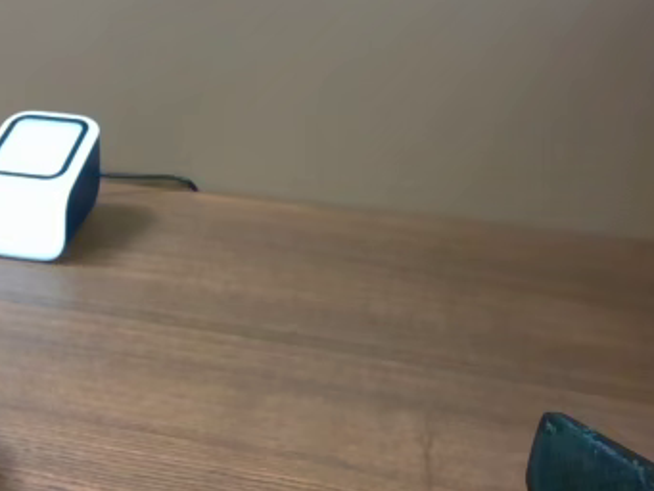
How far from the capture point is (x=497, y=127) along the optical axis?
605 mm

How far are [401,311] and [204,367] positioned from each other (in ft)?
0.536

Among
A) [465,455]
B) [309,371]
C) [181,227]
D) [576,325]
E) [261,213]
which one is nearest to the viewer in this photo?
[465,455]

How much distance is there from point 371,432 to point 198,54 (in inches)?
14.98

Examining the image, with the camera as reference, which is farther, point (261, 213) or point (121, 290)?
point (261, 213)

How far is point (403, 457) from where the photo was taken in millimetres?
355

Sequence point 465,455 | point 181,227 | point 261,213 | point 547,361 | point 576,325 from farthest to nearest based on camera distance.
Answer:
point 261,213 > point 181,227 > point 576,325 > point 547,361 > point 465,455

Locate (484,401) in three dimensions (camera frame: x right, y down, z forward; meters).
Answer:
(0.094, 0.096, 0.407)

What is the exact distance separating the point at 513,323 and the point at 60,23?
47.8cm

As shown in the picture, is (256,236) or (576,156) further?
(576,156)

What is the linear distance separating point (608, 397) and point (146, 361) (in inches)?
11.58

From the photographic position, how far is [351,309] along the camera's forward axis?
0.478 m

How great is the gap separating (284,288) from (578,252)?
0.962 feet

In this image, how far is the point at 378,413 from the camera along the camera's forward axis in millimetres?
383

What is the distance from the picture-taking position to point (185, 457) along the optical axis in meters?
0.328

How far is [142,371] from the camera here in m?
0.381

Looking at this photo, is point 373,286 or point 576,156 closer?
point 373,286

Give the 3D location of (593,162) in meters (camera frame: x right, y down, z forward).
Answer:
(0.246, -0.079, 0.622)

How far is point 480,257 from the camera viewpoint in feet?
1.902

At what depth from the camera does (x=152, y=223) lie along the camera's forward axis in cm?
56.0

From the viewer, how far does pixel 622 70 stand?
581 mm

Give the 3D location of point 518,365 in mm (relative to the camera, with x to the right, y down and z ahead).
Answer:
(126, 79, 445)

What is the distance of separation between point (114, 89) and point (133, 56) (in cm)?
4.0
